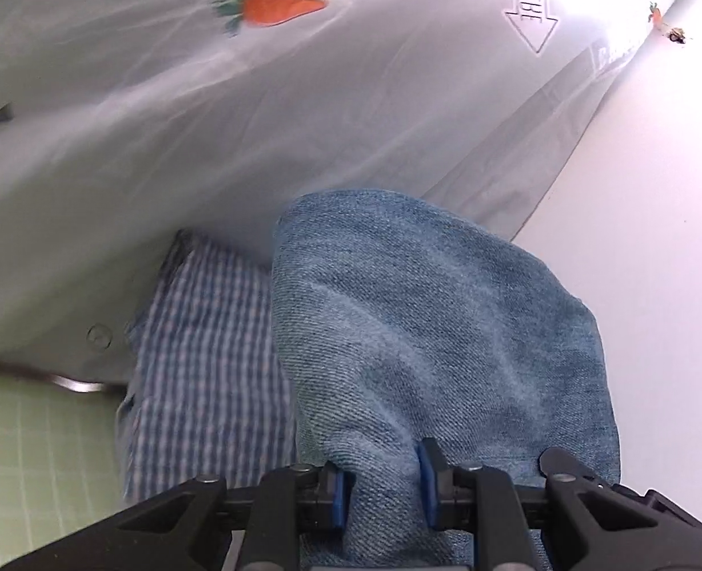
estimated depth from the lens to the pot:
pot not found
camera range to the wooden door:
not visible
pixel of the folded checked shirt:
204,355
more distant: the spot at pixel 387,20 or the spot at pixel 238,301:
the spot at pixel 238,301
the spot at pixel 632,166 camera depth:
41.3 centimetres
